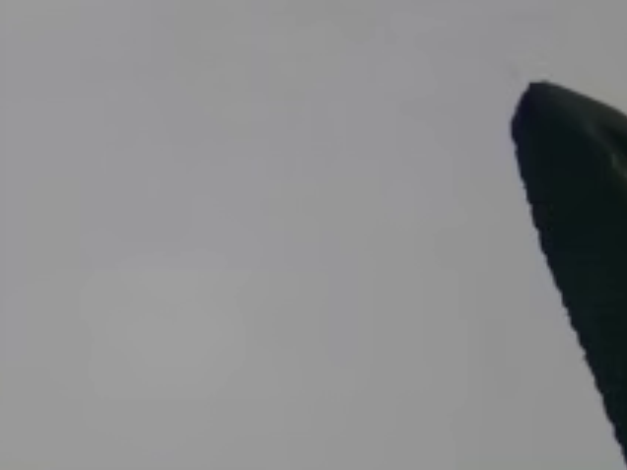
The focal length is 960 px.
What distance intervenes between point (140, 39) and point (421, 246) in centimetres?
13.2

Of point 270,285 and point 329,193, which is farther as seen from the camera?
point 329,193

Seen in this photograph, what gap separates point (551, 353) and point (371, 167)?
0.083 m

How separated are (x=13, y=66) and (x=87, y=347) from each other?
12.6 cm

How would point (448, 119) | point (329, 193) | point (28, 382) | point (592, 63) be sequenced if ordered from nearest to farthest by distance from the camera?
point (28, 382) < point (329, 193) < point (448, 119) < point (592, 63)

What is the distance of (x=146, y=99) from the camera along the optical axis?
0.341m

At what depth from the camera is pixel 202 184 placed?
0.318 metres

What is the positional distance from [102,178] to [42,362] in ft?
0.246

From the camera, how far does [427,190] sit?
34.1cm

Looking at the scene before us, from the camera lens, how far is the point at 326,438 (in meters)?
0.266

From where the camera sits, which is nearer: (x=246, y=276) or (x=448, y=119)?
(x=246, y=276)

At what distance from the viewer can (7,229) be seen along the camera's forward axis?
28.5 cm

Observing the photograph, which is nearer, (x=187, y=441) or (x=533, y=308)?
(x=187, y=441)

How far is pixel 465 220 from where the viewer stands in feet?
1.104

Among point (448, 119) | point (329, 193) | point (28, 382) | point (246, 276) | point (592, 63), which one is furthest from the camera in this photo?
point (592, 63)

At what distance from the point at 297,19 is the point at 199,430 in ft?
0.644

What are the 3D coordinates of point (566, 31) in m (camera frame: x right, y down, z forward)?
(0.101, -0.085, 0.428)

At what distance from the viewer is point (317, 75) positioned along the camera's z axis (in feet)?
1.221

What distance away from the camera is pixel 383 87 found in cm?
37.5

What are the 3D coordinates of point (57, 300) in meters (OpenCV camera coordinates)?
(-0.073, 0.019, 0.273)

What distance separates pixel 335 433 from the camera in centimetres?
26.8

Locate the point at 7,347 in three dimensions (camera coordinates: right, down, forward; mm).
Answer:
(-84, 32, 257)

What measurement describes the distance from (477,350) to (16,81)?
17.7 centimetres
